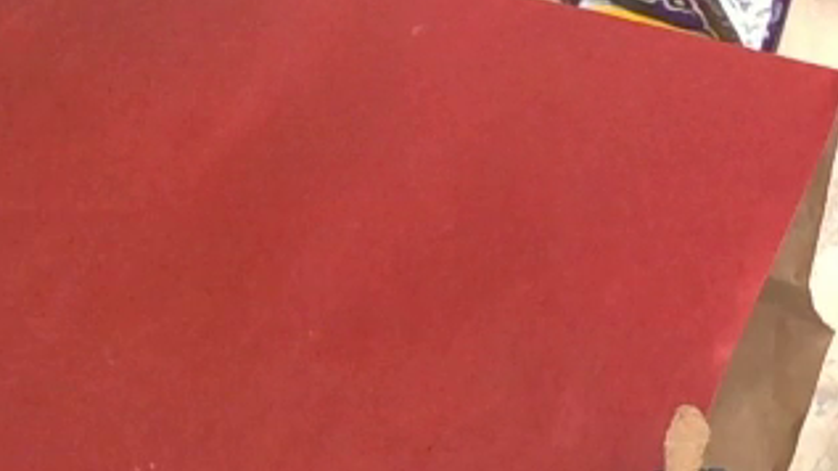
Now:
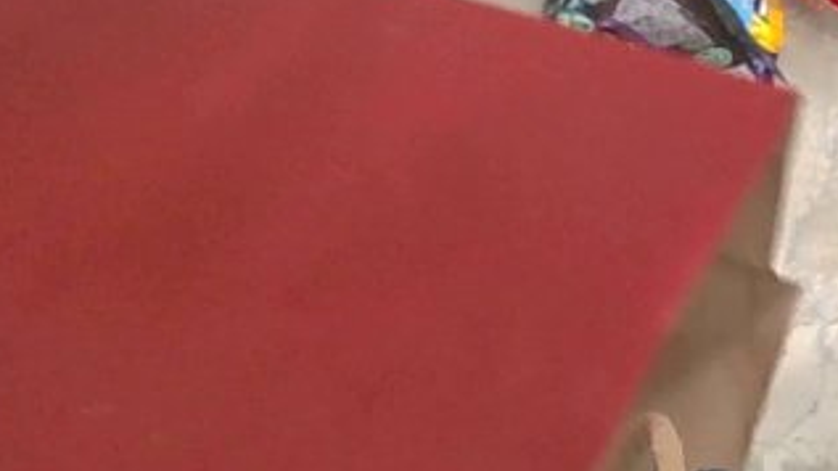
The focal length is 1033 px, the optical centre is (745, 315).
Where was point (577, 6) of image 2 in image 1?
out of view
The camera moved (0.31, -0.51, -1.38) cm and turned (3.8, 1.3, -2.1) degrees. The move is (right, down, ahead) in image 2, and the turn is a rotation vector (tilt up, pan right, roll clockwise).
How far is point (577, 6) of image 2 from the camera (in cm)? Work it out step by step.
In image 1: out of view, so can't triangulate
Depth by eye ≈ 47.4 cm
